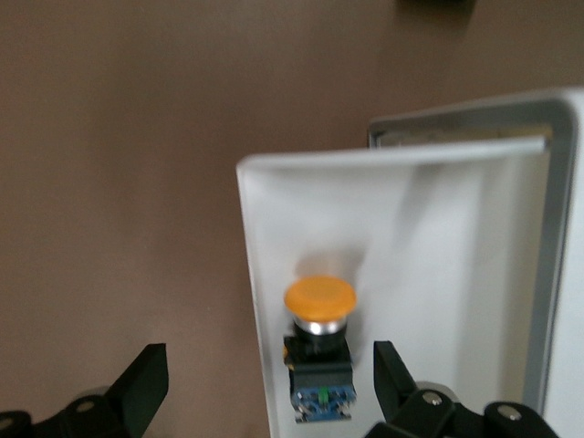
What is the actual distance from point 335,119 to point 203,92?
14.8 centimetres

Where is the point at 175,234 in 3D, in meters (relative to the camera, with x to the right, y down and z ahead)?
(-0.142, 0.017, 0.424)

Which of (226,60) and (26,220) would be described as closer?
(226,60)

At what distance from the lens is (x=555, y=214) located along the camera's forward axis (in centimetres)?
12.8

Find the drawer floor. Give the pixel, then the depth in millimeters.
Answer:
(438, 274), 179 millimeters

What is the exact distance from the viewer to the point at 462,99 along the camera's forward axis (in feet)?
1.297

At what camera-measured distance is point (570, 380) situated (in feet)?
0.455

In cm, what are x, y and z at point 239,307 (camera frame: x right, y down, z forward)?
(-7.0, 11.3, 45.4)

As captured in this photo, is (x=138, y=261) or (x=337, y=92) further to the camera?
(x=138, y=261)

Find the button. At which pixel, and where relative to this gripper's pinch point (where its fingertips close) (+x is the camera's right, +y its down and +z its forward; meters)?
(320, 299), offset (0.025, -0.019, 0.019)

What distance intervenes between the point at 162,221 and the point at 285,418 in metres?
0.277

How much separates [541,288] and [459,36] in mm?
340

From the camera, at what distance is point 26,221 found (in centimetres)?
41.0

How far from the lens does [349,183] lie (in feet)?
0.587

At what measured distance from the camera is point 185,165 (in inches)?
15.83

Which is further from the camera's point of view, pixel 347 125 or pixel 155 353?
pixel 347 125

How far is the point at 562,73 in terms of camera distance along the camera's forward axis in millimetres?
392

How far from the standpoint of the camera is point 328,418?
204 millimetres

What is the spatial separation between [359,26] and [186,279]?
35.2 centimetres
